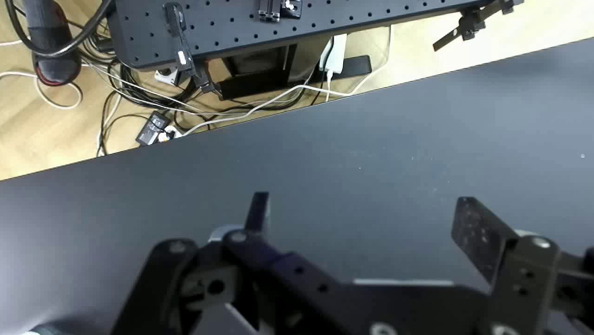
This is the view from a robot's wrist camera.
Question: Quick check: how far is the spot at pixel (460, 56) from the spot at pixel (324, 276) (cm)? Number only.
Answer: 158.7

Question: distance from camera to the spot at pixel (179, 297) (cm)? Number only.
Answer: 9.0

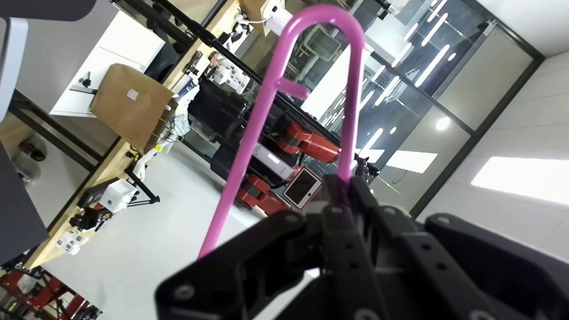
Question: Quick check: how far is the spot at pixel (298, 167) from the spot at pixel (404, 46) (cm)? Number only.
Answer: 270.9

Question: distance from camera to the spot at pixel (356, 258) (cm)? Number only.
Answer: 9.2

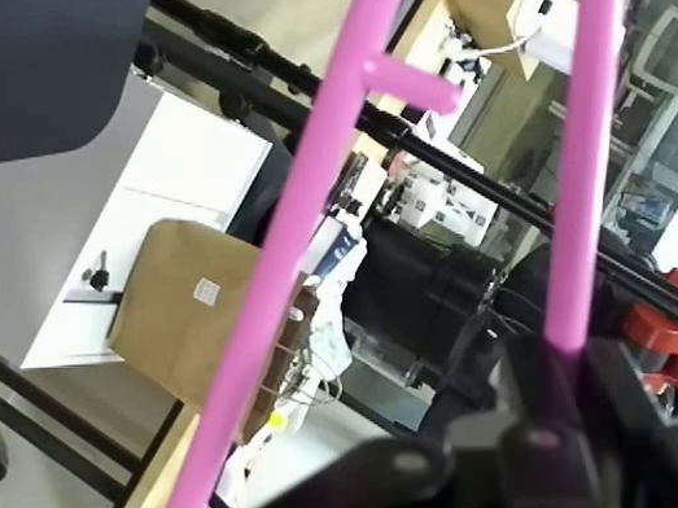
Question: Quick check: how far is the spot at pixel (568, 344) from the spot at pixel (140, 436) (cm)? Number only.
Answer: 208.7

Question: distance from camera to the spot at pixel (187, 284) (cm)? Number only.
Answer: 150.8

